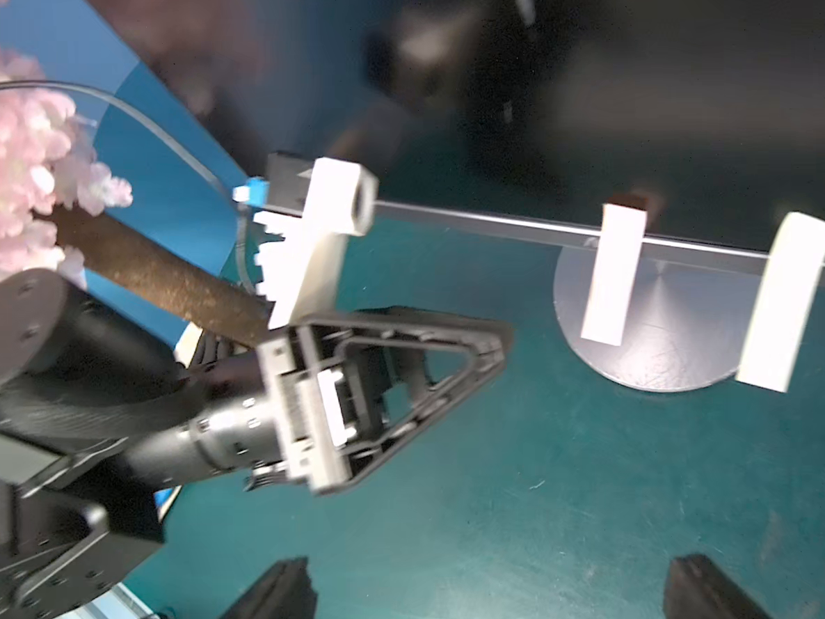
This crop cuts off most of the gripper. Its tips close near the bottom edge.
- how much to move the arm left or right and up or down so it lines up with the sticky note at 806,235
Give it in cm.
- right: 13.7 cm; up: 3.2 cm
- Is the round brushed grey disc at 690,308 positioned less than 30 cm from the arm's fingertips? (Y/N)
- N
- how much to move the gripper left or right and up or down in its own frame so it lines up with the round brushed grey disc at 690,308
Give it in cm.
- right: 18.5 cm; down: 8.3 cm
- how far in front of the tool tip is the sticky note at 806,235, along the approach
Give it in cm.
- 13.1 cm
